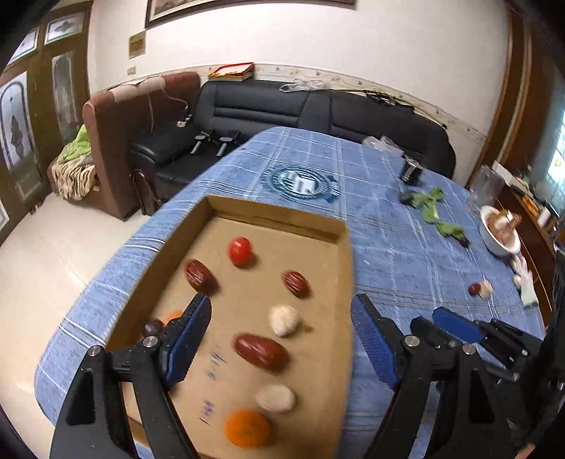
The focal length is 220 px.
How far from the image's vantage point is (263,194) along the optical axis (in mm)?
362

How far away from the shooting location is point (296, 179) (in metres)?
0.416

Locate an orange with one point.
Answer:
(247, 428)

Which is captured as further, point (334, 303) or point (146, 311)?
point (334, 303)

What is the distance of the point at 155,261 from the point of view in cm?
20.6

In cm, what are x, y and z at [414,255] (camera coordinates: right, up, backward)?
(21.2, -2.8, -30.0)

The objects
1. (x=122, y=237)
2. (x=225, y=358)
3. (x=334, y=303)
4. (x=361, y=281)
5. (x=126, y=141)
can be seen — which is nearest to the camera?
(x=225, y=358)

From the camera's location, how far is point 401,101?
108.7 cm

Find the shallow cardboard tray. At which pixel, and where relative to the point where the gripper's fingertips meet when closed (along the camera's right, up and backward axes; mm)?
(275, 221), offset (-7, 57, -167)

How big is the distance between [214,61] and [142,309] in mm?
1882

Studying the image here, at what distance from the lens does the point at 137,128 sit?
1.043 metres

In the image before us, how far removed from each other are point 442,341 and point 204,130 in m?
1.550

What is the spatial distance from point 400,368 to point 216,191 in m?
0.350

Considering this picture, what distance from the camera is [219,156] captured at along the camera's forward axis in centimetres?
117.2

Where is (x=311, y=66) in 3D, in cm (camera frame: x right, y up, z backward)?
(20.6, 118.5, -114.6)

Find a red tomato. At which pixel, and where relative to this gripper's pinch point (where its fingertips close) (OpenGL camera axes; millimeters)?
[240,251], offset (-45, 20, -109)

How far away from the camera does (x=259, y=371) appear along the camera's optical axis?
169 mm

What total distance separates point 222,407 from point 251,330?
8.4 centimetres

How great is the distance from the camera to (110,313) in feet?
0.572

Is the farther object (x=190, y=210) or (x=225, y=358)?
(x=190, y=210)
